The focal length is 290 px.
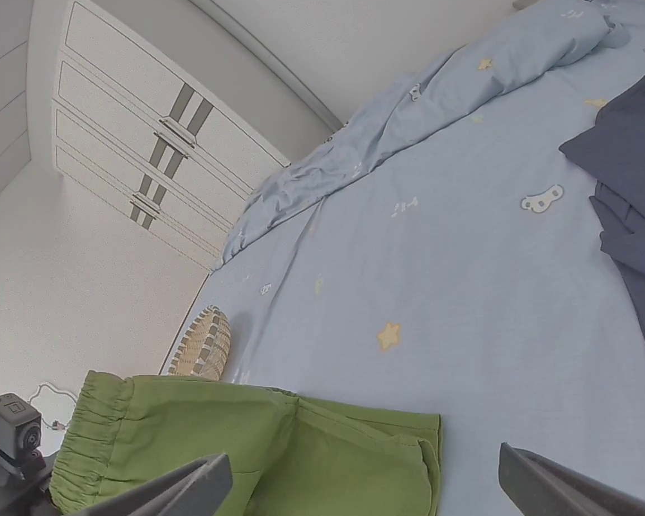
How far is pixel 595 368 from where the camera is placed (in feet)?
0.46

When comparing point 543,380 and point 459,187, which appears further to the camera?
point 459,187

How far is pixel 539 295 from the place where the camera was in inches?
8.38

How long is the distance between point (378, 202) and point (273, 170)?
1.11m

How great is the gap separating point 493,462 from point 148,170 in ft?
7.14

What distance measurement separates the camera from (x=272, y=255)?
83.3 cm

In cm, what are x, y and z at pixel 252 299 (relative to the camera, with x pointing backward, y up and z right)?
(-73.7, -10.4, -18.2)

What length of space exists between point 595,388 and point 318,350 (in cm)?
33.7

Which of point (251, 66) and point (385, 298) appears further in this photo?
point (251, 66)

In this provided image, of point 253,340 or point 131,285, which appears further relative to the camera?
point 131,285

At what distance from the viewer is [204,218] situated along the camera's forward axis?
201.8 centimetres

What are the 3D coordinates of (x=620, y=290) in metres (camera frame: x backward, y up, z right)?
(-0.157, -0.014, 0.233)

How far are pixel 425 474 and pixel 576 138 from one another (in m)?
0.41

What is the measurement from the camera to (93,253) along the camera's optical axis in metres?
2.51

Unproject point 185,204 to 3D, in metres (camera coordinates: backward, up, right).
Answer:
(-1.960, 0.387, -0.951)

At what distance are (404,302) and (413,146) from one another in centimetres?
42.0

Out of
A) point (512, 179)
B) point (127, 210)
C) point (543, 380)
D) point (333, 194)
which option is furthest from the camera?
point (127, 210)

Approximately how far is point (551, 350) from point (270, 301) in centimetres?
55.1

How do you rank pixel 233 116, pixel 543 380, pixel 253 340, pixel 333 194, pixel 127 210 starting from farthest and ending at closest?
pixel 127 210 > pixel 233 116 > pixel 333 194 > pixel 253 340 > pixel 543 380

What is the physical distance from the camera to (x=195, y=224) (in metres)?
2.10

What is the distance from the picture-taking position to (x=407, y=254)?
1.282 ft

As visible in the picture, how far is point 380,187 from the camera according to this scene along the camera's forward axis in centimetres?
59.5

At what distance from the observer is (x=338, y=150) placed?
0.78 meters
